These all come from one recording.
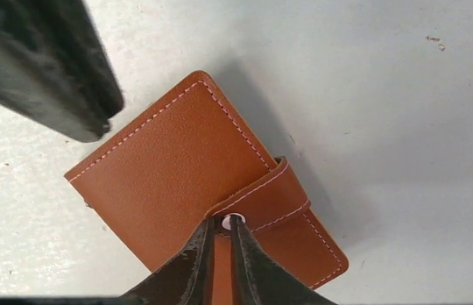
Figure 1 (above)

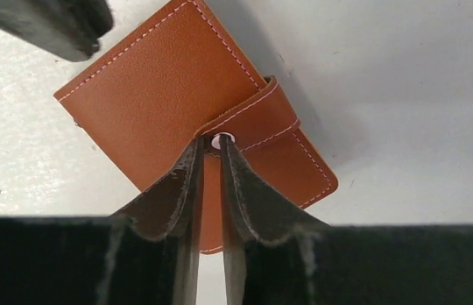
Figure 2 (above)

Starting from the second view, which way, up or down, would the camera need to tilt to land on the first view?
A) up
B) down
A

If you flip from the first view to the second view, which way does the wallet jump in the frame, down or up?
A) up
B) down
A

